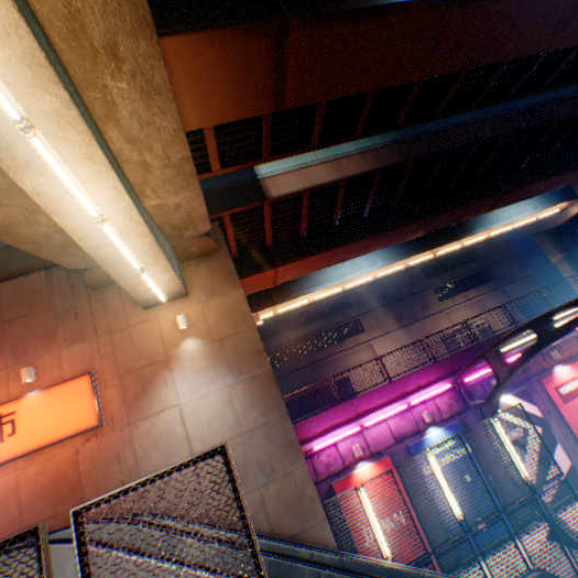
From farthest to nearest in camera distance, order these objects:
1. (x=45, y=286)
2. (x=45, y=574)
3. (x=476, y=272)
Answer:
(x=476, y=272)
(x=45, y=286)
(x=45, y=574)

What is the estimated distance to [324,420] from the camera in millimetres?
15209

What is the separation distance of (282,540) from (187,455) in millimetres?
3504

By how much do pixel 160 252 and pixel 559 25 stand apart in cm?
1263

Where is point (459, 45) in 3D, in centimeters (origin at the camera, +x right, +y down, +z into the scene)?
(438, -622, 856)

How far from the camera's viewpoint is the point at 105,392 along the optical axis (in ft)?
37.0

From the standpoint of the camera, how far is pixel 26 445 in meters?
10.5

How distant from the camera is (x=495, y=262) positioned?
42.1 metres

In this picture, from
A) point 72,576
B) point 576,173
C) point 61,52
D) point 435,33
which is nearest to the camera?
point 61,52

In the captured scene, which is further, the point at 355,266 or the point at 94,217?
the point at 355,266

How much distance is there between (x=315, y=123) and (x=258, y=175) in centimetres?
408

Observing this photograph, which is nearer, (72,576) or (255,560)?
(255,560)

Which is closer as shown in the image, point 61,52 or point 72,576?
point 61,52

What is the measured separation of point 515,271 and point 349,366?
2424 centimetres

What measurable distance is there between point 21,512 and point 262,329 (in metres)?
29.2

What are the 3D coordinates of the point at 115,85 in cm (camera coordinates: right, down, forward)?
(-281, -332, 577)

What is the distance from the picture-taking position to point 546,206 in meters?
25.8

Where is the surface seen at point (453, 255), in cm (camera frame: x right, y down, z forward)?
(2035, -410, 4226)

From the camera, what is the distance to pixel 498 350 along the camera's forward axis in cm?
1210

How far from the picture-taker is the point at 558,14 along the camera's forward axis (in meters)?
8.76

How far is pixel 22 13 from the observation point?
4114 mm

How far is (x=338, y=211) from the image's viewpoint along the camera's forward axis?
667 inches

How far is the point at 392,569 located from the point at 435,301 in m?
34.1
